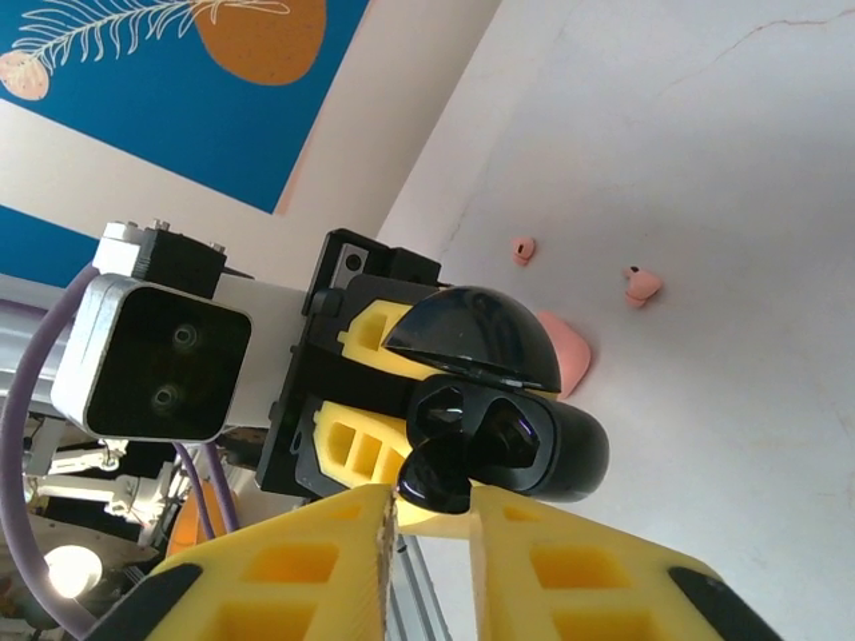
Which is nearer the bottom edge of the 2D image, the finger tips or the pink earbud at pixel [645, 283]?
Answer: the finger tips
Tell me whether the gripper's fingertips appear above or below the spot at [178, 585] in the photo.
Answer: above
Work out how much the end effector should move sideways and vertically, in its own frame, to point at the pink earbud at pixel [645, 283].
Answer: right by 4.7 inches; down by 1.6 inches
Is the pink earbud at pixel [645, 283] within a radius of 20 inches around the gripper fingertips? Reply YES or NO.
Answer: YES
